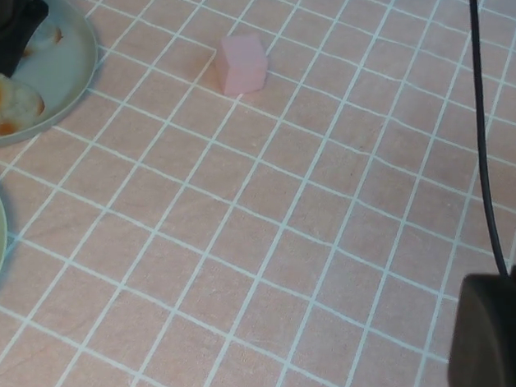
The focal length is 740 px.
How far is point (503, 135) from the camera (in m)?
0.656
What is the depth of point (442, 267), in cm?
55.8
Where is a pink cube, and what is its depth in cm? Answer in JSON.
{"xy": [238, 50], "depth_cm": 63.3}
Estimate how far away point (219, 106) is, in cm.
63.9
